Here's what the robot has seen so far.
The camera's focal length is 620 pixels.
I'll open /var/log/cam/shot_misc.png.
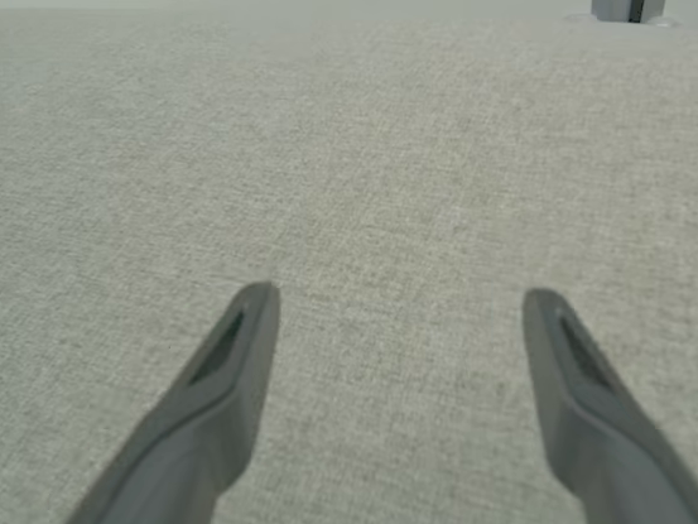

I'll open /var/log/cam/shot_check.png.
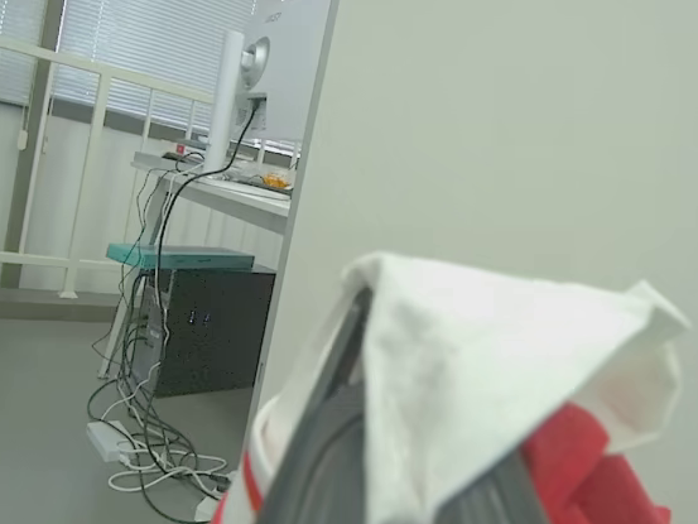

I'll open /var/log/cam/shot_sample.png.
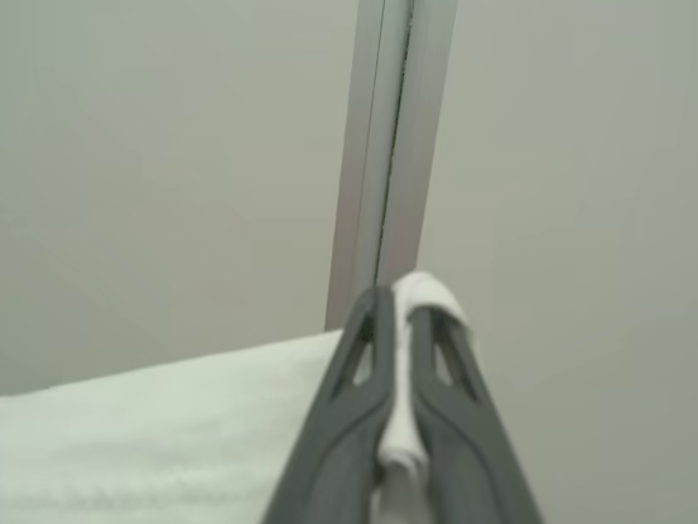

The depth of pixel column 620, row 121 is 16.5 in.
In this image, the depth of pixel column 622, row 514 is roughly 19.5 in.
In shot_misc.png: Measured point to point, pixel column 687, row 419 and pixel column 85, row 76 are 12.3 in apart.
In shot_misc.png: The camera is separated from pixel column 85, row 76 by 12.7 in.
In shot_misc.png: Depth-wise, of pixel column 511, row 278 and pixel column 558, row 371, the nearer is pixel column 558, row 371.
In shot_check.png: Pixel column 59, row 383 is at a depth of 86.4 in.
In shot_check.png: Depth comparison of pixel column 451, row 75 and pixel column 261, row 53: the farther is pixel column 261, row 53.
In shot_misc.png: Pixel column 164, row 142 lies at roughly 9.9 in from the camera.
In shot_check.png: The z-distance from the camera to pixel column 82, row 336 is 107.4 in.
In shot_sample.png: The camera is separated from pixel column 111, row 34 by 20.6 in.
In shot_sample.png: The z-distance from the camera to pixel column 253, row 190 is 20.6 in.
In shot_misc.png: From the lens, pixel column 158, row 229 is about 8.2 in away.
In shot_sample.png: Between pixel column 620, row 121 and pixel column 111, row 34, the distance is 16.1 in.
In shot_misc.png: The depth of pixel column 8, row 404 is 6.5 in.
